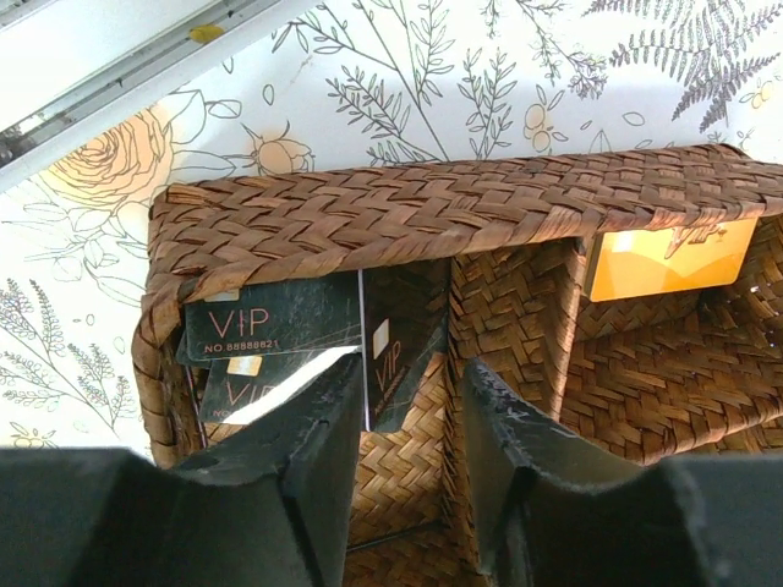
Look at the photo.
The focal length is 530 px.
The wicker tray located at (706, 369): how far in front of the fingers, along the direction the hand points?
~0.05 m.
